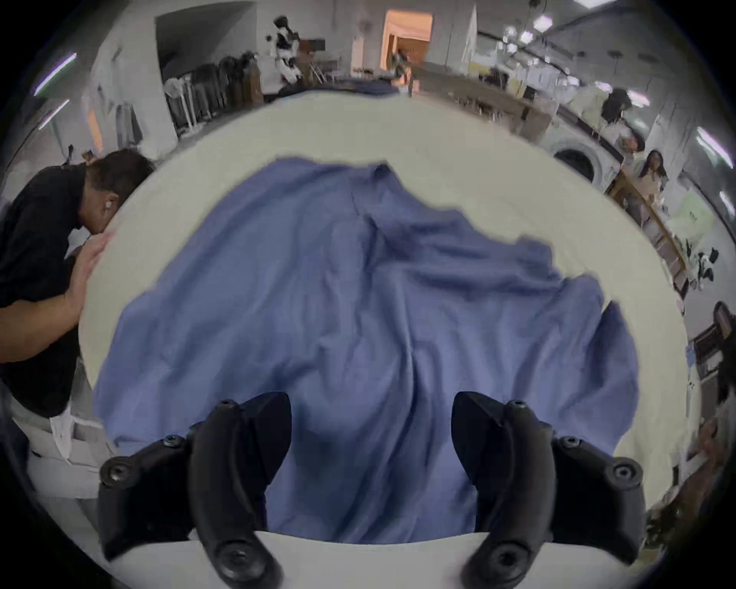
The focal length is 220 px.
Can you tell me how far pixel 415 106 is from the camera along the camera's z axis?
0.427 metres
